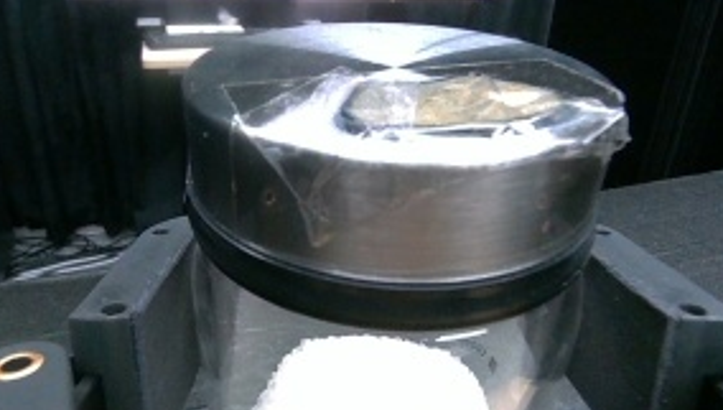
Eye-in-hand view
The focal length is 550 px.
Query: Does the camera see the spot at pixel <675, 360> at a greater distance than the spot at pixel <36, 47>?
Result: nope
Query: Let me know the depth of the spot at pixel <59, 16>. [m] No need to be exact.
Result: 1.8 m.
Query: Depth of the spot at pixel <563, 24> from the viewer in m? No need to be exact.
Result: Roughly 1.2 m.
Query: how much farther is the spot at pixel <92, 261> compared to the spot at pixel <143, 304>
[m] No need to be exact.
Result: 1.9 m.
